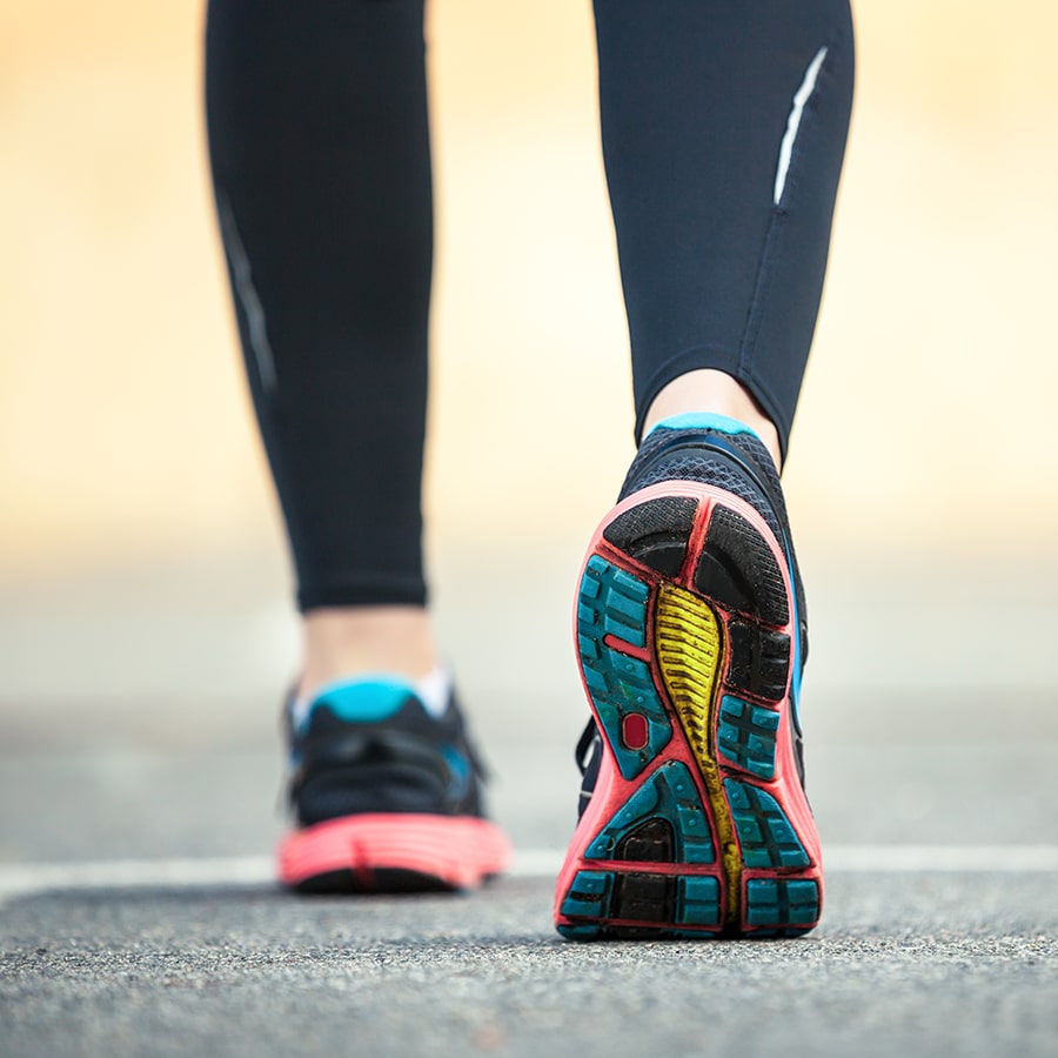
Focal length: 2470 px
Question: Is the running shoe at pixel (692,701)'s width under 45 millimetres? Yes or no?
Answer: No

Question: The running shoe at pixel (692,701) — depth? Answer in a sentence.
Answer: Relative to the camera, the running shoe at pixel (692,701) sits at a depth of 961 millimetres.

